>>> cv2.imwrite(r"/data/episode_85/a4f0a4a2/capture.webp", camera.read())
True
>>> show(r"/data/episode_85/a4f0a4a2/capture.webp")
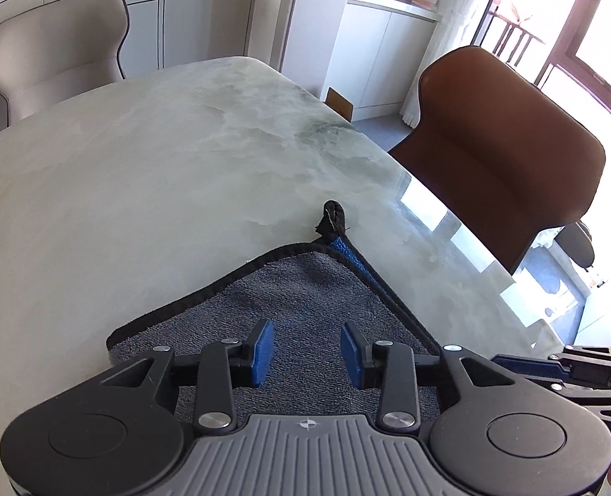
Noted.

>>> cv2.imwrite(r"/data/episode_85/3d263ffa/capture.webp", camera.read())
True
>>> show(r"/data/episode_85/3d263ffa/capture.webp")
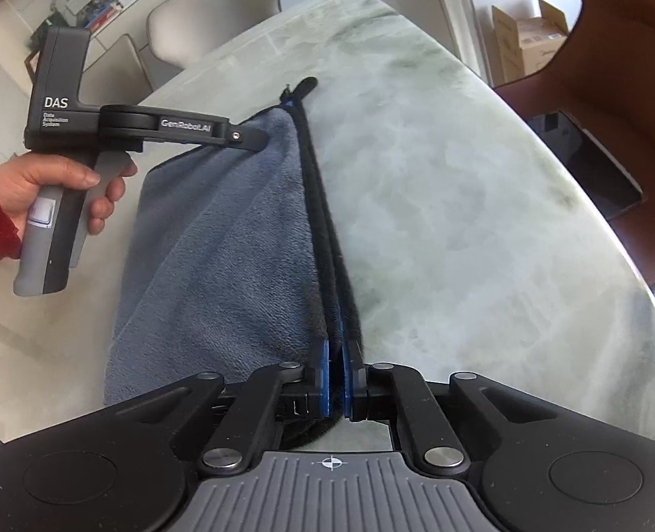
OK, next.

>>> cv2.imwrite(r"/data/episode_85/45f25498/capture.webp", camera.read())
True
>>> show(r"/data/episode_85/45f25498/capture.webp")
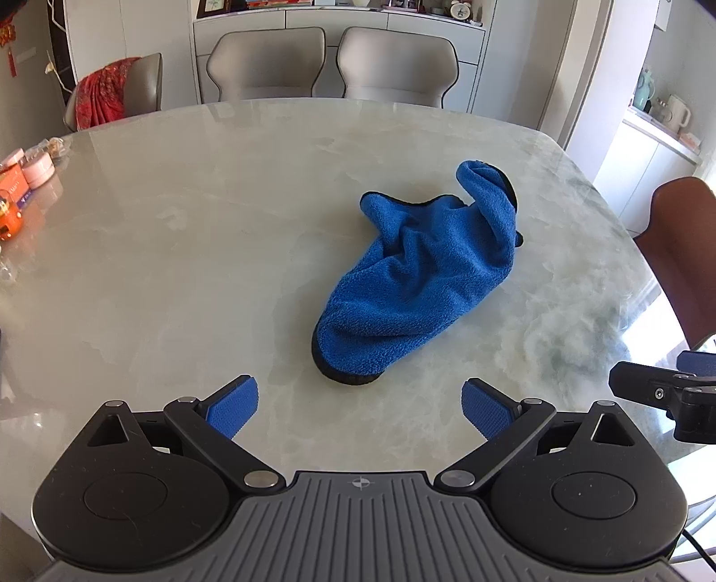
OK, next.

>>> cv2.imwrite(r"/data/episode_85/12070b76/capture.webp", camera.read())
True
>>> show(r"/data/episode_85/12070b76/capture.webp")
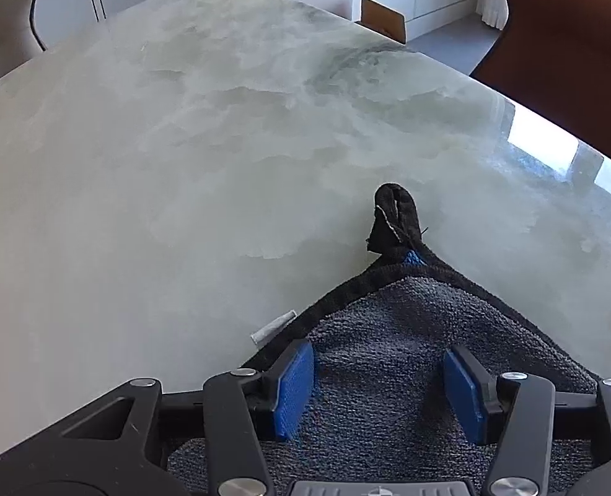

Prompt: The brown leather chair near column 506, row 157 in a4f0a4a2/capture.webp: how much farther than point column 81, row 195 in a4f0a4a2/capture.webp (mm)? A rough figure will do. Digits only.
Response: 317

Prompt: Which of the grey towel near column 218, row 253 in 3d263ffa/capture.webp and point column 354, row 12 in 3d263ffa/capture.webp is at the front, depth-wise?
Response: grey towel near column 218, row 253 in 3d263ffa/capture.webp

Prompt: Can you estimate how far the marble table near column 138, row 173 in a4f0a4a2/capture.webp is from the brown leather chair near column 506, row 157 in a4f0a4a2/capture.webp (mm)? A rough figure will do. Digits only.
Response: 662

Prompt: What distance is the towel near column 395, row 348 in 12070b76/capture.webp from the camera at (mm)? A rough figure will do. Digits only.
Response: 162

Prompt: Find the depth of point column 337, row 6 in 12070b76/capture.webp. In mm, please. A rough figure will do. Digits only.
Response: 1207

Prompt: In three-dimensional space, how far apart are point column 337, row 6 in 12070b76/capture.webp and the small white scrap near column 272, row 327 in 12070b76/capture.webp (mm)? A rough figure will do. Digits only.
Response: 1255

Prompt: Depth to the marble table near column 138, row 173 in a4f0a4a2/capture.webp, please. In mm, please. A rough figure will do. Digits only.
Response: 259

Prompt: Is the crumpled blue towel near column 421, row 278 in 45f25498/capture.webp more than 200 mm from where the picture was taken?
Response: Yep.

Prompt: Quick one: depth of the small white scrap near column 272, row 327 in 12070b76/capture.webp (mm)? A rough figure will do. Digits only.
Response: 184

